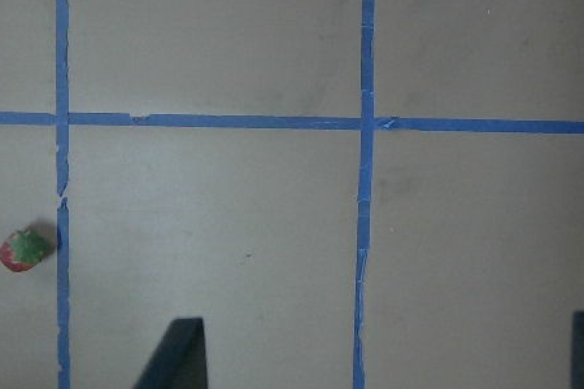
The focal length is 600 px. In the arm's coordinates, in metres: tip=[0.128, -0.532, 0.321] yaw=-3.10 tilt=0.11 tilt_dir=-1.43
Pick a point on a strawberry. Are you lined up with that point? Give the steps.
Strawberry: at (24, 249)
Spot straight below the gripper: (363, 185)
Error right in the image ≈ -0.261 m
Error up in the image ≈ -0.041 m
Image right, in the arm's axes = (cos(yaw), sin(yaw)) = (cos(-3.10), sin(-3.10)) = (-0.999, -0.042)
Image up, in the arm's axes = (-sin(yaw), cos(yaw)) = (0.042, -0.999)
Move = error right × image right + error up × image up = -0.261 × (-0.999, -0.042) + (-0.041) × (0.042, -0.999) = (0.259, 0.052) m
New position = tip + move = (0.128, -0.532) + (0.259, 0.052) = (0.387, -0.480) m
Length of the move = √(0.259² + 0.052²) = 0.264 m
Lined up (within 0.02 m)? 0.264 ≥ 0.02, so no
